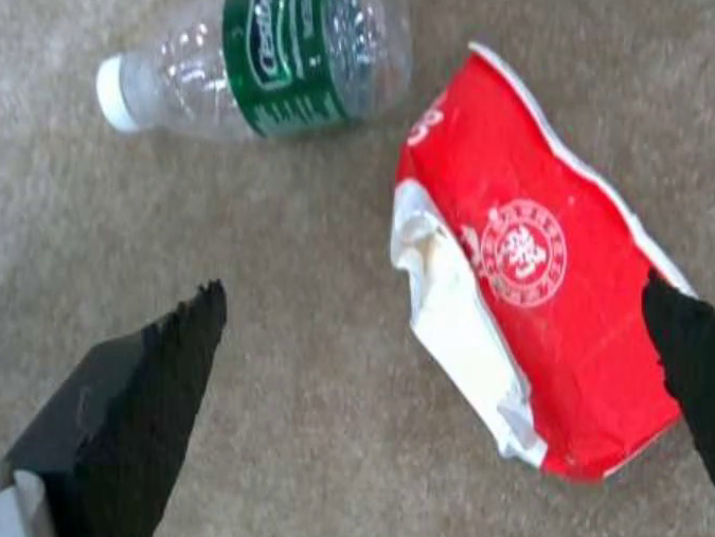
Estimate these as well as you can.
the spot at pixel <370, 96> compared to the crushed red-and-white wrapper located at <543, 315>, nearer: the crushed red-and-white wrapper located at <543, 315>
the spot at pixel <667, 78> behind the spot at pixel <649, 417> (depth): 4.8 centimetres
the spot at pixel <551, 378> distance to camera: 22.1 centimetres
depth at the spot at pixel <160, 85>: 29.3 centimetres
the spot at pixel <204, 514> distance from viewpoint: 28.8 centimetres
